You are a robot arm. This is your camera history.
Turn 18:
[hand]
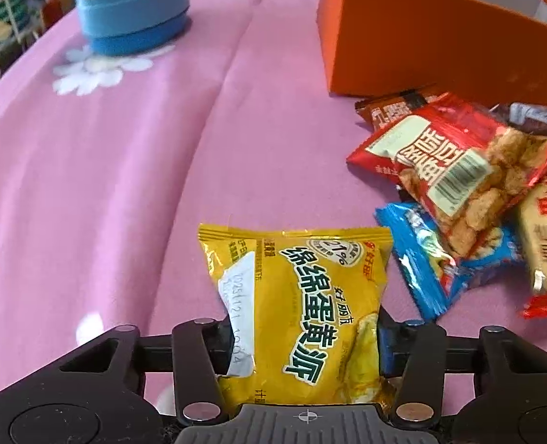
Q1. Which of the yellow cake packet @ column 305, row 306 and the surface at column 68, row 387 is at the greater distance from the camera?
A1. The yellow cake packet @ column 305, row 306

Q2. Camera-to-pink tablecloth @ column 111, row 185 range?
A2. 21.8 cm

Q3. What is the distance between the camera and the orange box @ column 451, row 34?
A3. 21.4 cm

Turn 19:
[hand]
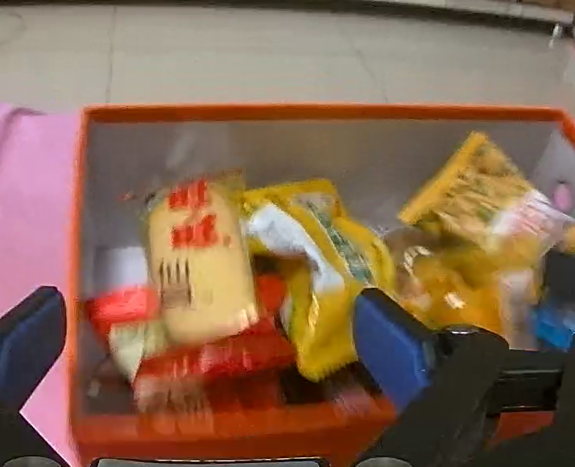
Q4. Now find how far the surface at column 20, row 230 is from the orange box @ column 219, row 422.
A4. 22.1 cm

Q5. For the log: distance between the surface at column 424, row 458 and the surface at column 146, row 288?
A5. 16.5 cm

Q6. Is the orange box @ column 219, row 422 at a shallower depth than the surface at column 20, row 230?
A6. Yes

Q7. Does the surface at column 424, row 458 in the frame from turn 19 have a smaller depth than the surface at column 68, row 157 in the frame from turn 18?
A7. Yes

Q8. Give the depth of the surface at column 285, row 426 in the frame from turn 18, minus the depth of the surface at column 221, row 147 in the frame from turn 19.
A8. -23.8 cm

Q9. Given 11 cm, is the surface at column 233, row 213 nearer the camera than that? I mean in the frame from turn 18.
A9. No

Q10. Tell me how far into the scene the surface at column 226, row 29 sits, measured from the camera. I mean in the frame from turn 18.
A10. 35.1 cm

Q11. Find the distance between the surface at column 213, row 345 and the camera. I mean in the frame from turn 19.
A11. 20.4 cm

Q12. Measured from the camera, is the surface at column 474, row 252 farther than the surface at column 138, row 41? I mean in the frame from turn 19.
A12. No

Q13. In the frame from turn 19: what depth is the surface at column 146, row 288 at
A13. 22.0 cm

